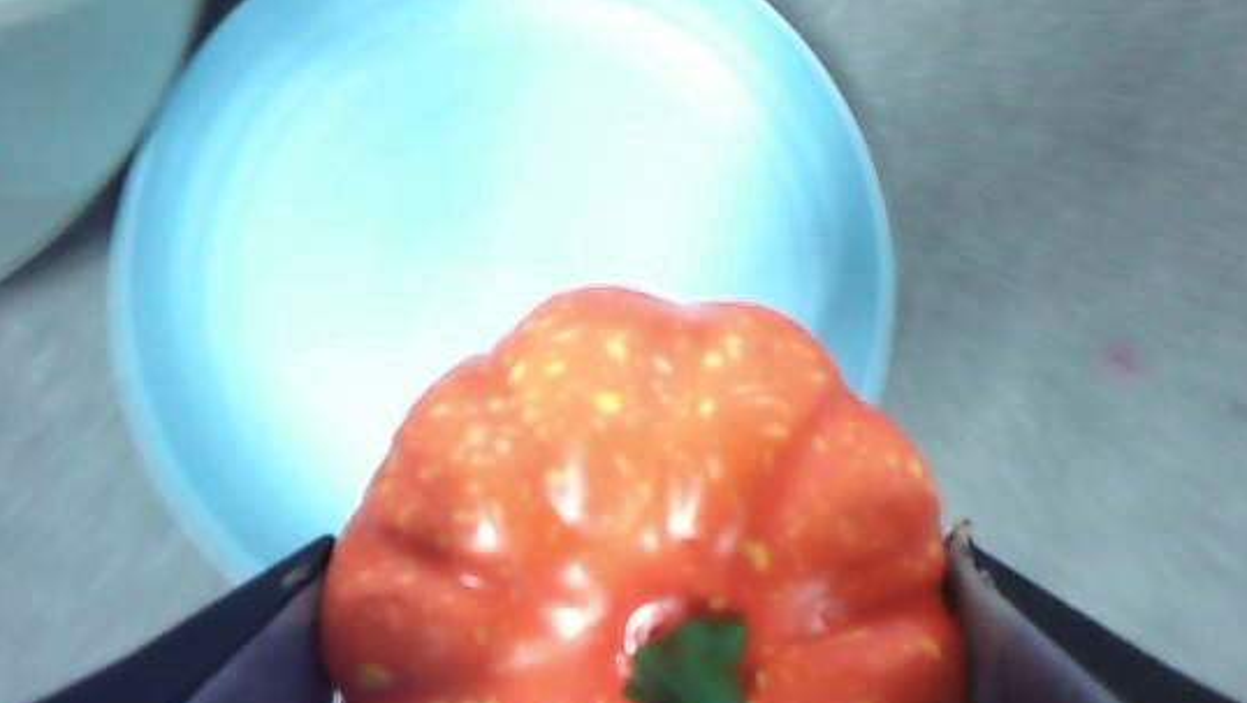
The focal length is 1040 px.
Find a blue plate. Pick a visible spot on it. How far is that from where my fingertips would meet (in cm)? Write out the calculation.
Where the fingertips would meet: pixel (643, 565), depth ≈ 13.4 cm
Blue plate: pixel (483, 110), depth ≈ 29.7 cm
Forward = object depth - fingertip depth = 29.7 - 13.4 = 16.3 cm
Right of the fingertips ≈ -4.6 cm
Down from the fingertips ≈ -9.8 cm
Total distance = √(forward² + right² + down²) = √(16.3² + (-4.6)² + (-9.8)²) = 19.6 cm
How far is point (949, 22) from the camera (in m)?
0.304
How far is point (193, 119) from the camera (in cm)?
28.0
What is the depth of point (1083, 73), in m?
0.303
